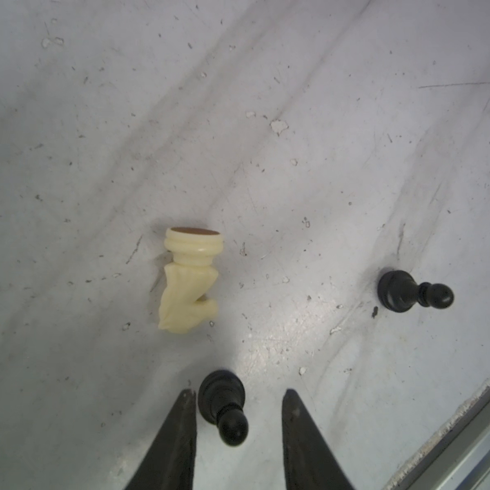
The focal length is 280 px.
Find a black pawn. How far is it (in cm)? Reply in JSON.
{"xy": [220, 393], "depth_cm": 11.3}
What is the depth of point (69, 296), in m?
0.110
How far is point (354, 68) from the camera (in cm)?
14.8
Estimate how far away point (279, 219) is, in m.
0.134
